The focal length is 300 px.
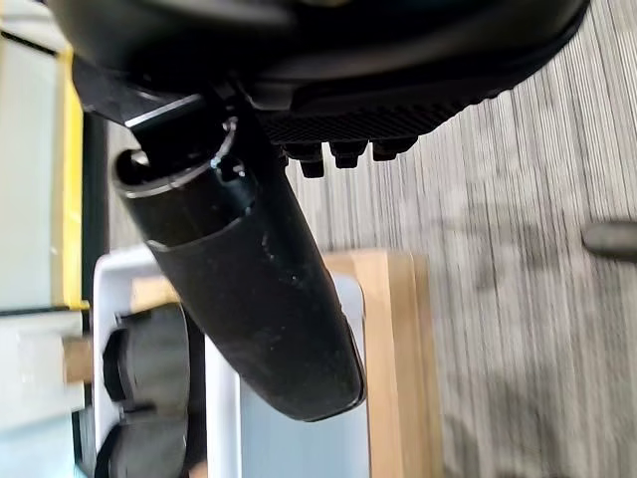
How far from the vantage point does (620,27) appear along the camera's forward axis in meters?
0.496

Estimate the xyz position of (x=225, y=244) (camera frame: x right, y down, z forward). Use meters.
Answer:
(-0.018, -0.001, 0.060)

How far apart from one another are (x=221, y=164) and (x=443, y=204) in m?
0.687

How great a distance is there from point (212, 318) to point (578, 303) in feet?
2.136

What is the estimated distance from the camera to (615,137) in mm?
496

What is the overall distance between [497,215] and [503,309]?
0.183 metres

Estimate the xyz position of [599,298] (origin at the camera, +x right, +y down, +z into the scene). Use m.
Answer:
(0.467, 0.082, 0.497)

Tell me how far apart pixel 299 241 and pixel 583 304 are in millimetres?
640

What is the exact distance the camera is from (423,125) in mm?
69

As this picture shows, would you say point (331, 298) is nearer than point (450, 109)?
No

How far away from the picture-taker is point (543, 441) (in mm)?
531

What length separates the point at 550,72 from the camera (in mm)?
561

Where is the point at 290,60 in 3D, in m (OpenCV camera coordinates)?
(-0.004, -0.031, 0.050)

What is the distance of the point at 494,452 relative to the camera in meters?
0.576

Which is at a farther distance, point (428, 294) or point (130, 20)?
point (428, 294)

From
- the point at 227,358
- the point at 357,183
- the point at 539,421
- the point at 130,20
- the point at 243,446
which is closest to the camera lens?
the point at 130,20

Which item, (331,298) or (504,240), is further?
(504,240)

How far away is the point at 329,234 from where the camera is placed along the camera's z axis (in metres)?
0.883

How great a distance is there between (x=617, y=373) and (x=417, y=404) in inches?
12.60

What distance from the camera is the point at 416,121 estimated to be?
6.7 cm

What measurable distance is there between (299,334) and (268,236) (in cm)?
3.1

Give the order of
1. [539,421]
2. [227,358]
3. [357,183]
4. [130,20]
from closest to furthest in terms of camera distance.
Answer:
[130,20]
[227,358]
[539,421]
[357,183]

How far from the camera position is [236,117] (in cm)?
5.6
